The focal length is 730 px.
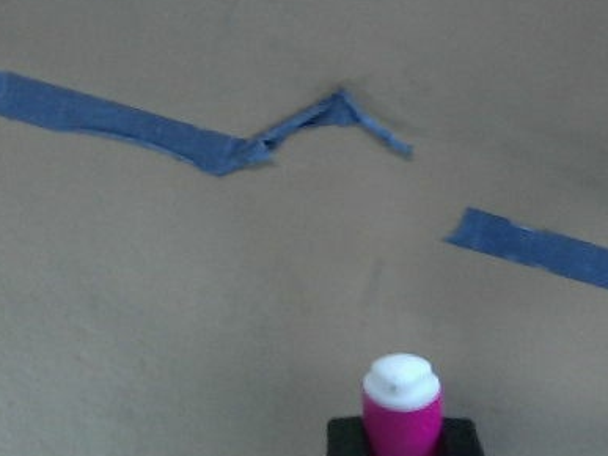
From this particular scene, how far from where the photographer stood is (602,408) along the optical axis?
191 mm

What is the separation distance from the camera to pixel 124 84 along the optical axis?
0.17 metres

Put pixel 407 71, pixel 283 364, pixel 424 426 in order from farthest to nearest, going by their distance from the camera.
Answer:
pixel 283 364 → pixel 407 71 → pixel 424 426

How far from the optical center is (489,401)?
190 mm

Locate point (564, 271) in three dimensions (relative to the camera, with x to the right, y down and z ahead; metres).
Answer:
(0.066, 0.011, 0.179)

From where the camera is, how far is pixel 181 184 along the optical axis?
0.563 ft

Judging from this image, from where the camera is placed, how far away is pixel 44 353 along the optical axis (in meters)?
0.18

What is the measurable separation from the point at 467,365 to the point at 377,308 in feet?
0.09

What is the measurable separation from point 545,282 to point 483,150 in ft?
0.13

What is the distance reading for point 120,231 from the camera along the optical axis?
0.574ft

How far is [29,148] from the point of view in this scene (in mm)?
169

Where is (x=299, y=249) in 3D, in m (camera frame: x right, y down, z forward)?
(-0.001, 0.005, 0.177)

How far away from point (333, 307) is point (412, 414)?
0.152ft

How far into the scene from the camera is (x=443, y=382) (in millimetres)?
188

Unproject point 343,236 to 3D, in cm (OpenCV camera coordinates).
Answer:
(1.0, 0.2, 17.6)

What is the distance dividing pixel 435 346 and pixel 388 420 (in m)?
0.05

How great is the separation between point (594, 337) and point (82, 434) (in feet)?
0.44

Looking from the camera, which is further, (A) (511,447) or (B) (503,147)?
(A) (511,447)

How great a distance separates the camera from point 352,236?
0.578 ft

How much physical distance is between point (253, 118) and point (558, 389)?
0.11m

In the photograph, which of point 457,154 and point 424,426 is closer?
point 424,426

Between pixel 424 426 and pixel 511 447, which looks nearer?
pixel 424 426

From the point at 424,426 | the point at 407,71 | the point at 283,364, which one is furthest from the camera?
the point at 283,364
